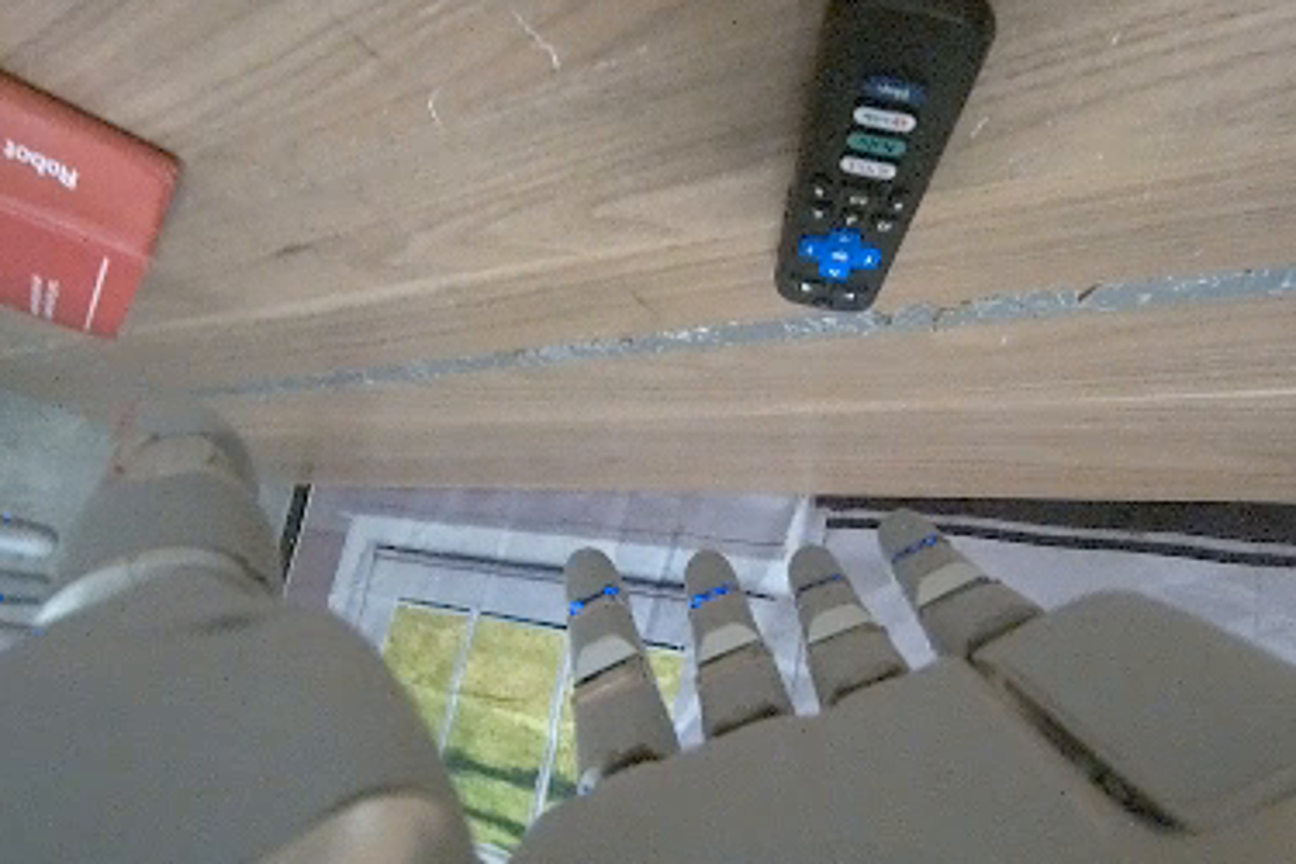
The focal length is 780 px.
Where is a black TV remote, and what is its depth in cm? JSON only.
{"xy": [907, 29], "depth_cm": 18.2}
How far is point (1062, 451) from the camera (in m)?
0.458
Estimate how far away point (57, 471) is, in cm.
79.1
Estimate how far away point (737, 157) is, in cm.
26.0
